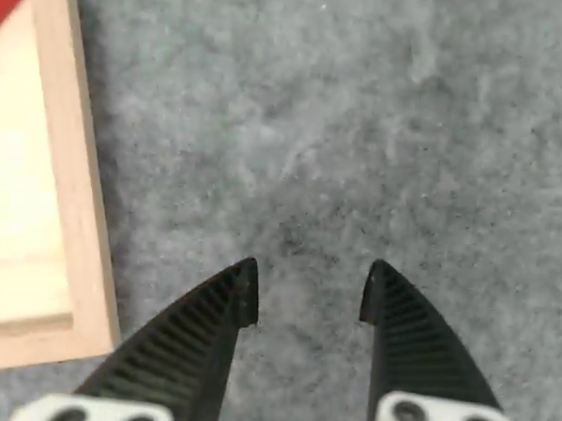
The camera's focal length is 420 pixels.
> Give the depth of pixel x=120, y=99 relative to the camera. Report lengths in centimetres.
13.1 cm.
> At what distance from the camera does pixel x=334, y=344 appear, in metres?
0.147 m.
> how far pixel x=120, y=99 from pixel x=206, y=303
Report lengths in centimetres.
7.0 cm.
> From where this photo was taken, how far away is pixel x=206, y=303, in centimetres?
10.6 cm.
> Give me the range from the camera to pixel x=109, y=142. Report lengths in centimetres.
13.2 cm.
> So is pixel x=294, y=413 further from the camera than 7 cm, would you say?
Yep.
